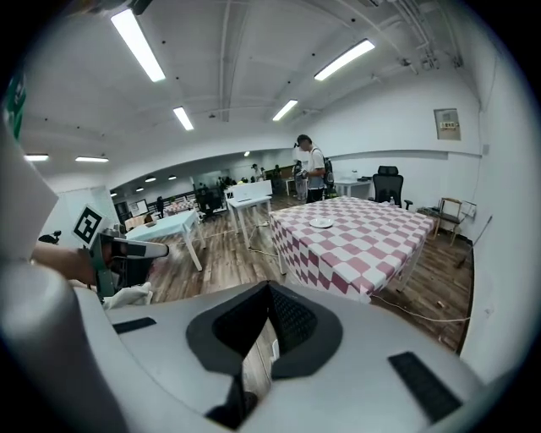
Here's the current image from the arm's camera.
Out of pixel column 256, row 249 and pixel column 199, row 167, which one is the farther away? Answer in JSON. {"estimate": "pixel column 199, row 167"}
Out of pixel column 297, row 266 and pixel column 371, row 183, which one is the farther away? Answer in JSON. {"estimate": "pixel column 371, row 183"}
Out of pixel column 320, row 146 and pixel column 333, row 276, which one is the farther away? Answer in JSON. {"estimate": "pixel column 320, row 146"}
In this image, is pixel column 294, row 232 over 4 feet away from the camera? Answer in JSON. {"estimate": false}
